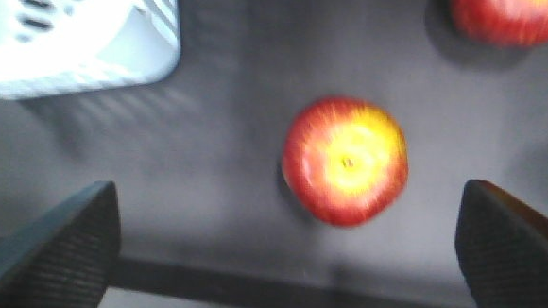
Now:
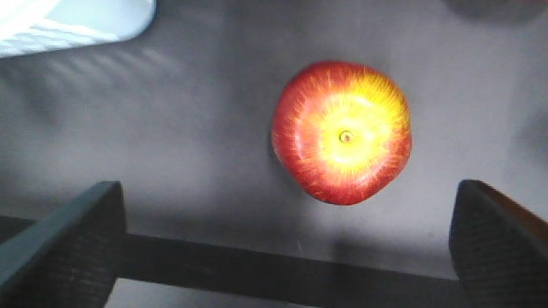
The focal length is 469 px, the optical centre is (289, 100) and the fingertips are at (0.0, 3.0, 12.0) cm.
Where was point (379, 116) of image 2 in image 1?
[378, 144]
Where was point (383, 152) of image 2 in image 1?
[382, 177]
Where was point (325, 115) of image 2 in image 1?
[330, 143]
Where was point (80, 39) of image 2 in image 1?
[113, 79]
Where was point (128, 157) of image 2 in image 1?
[146, 185]
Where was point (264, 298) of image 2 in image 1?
out of view
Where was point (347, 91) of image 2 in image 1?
[350, 121]
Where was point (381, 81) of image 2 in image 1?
[380, 114]
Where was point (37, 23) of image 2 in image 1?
[86, 61]
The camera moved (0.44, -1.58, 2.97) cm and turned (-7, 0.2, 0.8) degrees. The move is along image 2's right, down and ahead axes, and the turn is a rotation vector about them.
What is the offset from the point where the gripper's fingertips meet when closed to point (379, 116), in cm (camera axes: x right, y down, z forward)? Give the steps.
Match in image 1: (378, 144)
Lens distortion: small
Without the rotation = (378, 144) rotated by (7, -0.2, -0.8) degrees = (376, 85)
Shift in y = 85 − 116 = -31 px
Pixels from centre = 85 − 100 = -15 px
Depth = (focal length × move down − pixels from centre × move ahead) ÷ shift = (469 × (-1.58) − (-15) × 2.97) ÷ (-31) = (-741.02 − (-44.55)) ÷ (-31) = -696.47 ÷ (-31) = 22.5 cm
Right of the camera = (x − centre x) × depth ÷ focal length = (379 − 289) × 22.5 ÷ 469 = 4.3 cm
Down from the camera = (y − centre y) × depth ÷ focal length = (116 − 100) × 22.5 ÷ 469 = 0.8 cm
Offset = (right, down, depth) − fingertips = (4.3, 0.8, 22.5) − (0.0, 3.0, 12.0) = (4.3, -2.2, 10.5) cm
Between the fingers? no
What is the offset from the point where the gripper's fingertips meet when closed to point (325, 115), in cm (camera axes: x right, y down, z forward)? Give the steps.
Match in image 1: (330, 143)
Lens distortion: small
Without the rotation = (330, 143) rotated by (7, -0.2, -0.8) degrees = (328, 85)
Shift in y = 85 − 115 = -30 px
Pixels from centre = 85 − 100 = -15 px
Depth = (focal length × move down − pixels from centre × move ahead) ÷ shift = (469 × (-1.58) − (-15) × 2.97) ÷ (-30) = (-741.02 − (-44.55)) ÷ (-30) = -696.47 ÷ (-30) = 23.2 cm
Right of the camera = (x − centre x) × depth ÷ focal length = (325 − 289) × 23.2 ÷ 469 = 1.8 cm
Down from the camera = (y − centre y) × depth ÷ focal length = (115 − 100) × 23.2 ÷ 469 = 0.7 cm
Offset = (right, down, depth) − fingertips = (1.8, 0.7, 23.2) − (0.0, 3.0, 12.0) = (1.8, -2.3, 11.2) cm
Between the fingers? no
